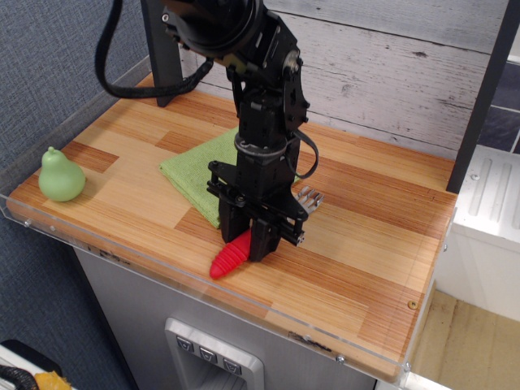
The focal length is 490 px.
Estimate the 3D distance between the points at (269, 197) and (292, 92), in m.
0.091
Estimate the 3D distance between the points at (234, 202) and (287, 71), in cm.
13.3
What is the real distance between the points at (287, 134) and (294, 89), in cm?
3.5
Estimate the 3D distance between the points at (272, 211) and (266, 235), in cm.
1.9
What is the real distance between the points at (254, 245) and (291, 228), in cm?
3.8
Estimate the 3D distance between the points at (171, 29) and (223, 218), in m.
0.184
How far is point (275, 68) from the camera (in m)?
0.307
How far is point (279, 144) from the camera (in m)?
0.371
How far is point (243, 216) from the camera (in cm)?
43.5
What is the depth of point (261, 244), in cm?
40.3
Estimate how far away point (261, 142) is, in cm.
36.0
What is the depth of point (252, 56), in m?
0.288
